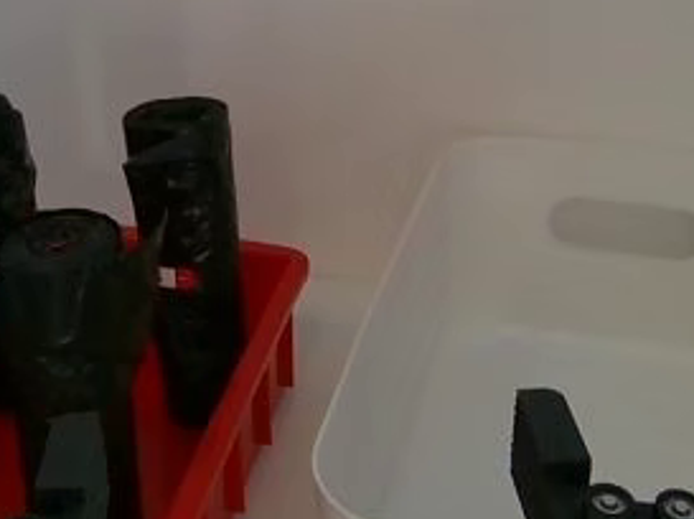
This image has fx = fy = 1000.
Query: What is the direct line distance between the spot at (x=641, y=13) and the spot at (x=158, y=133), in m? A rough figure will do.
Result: about 0.26 m
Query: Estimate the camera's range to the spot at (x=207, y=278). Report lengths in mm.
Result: about 459 mm
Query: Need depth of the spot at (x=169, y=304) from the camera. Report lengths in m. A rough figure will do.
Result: about 0.46 m
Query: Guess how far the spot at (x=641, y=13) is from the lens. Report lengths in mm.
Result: about 517 mm
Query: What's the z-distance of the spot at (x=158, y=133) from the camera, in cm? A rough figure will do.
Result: about 43 cm
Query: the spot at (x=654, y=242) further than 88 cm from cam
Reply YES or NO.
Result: NO
